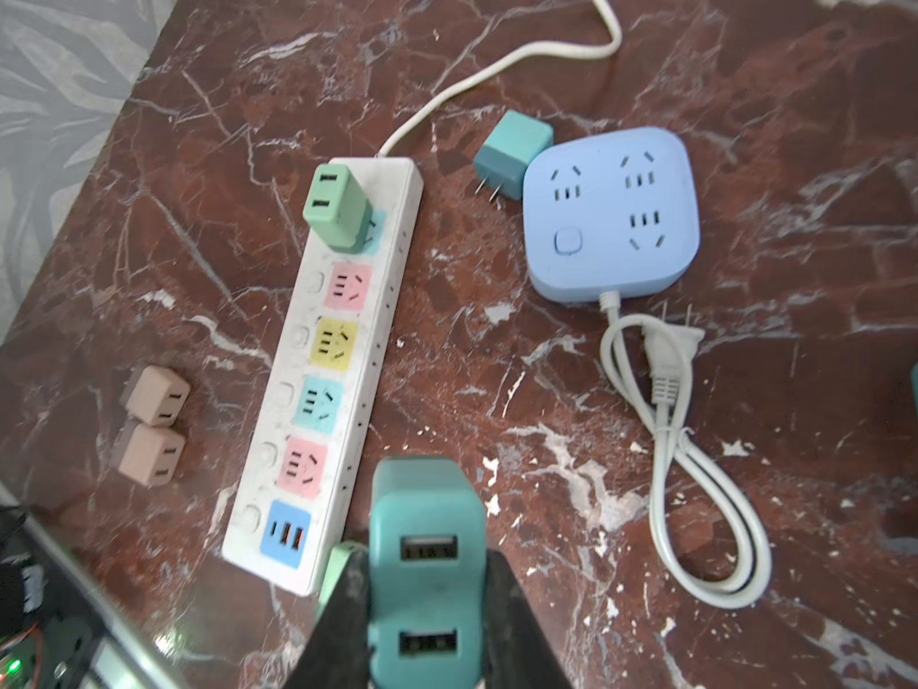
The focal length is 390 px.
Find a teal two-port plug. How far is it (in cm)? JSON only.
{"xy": [426, 506], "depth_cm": 8.5}
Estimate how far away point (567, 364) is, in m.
0.260
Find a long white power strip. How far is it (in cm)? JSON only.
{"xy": [284, 529], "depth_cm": 26.7}
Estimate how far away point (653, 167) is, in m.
0.239
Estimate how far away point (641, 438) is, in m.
0.237
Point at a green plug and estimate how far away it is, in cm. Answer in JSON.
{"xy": [338, 206], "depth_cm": 25.5}
